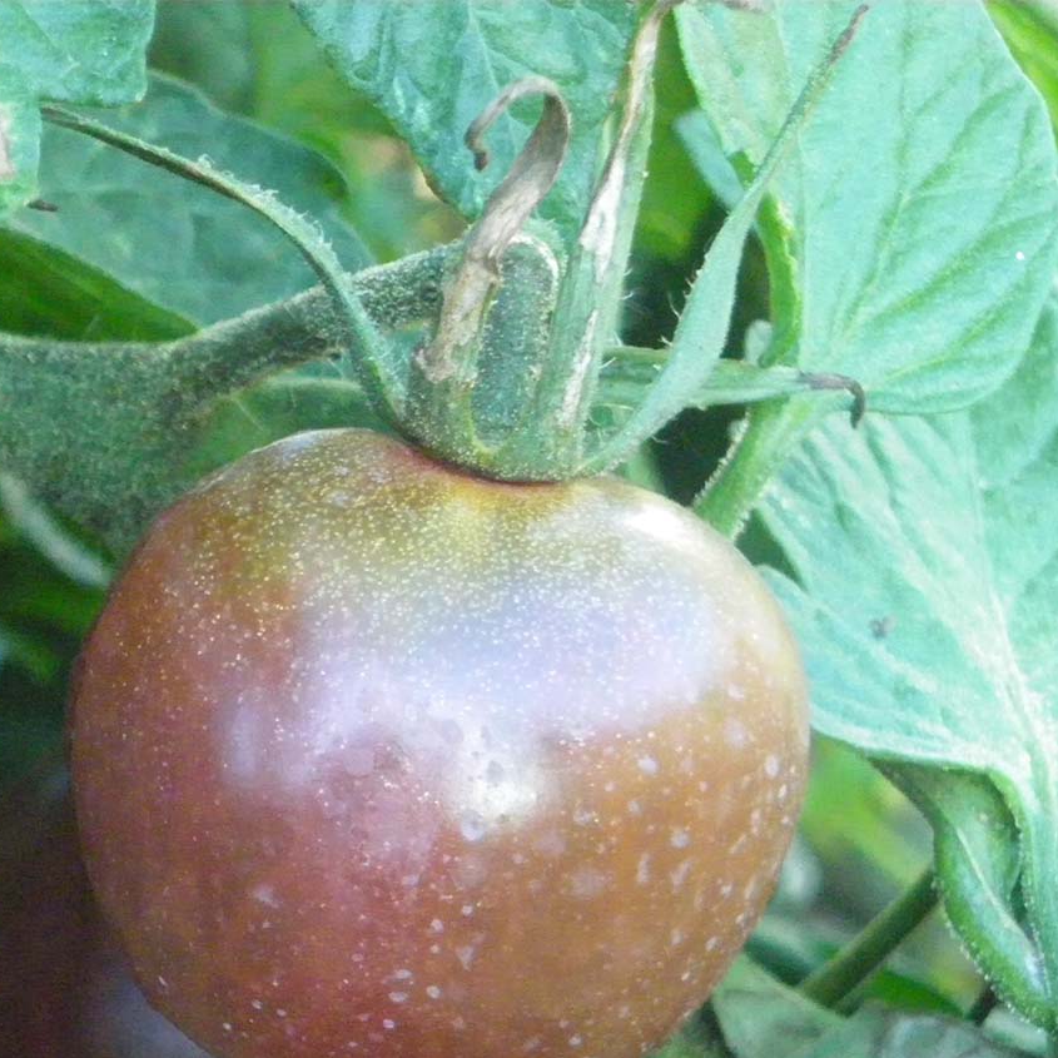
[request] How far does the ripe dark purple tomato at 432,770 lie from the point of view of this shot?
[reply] It's roughly 206 mm from the lens.
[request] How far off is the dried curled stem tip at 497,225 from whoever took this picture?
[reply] It's roughly 211 mm from the lens.
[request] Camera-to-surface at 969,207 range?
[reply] Around 261 mm.
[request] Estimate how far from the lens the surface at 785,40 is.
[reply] 257 mm, roughly.
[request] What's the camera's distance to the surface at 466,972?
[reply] 211 mm, roughly.
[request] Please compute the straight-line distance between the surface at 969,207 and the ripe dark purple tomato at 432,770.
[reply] I get 91 mm.
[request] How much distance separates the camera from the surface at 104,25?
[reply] Approximately 229 mm.
